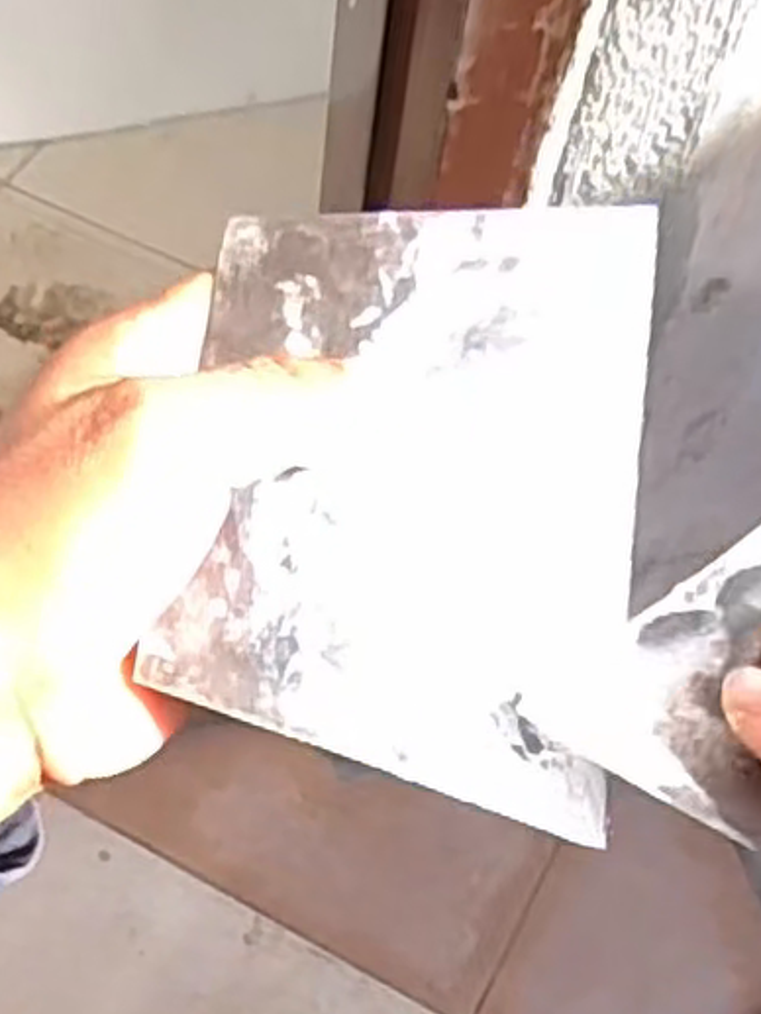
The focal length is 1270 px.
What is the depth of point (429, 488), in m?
0.27
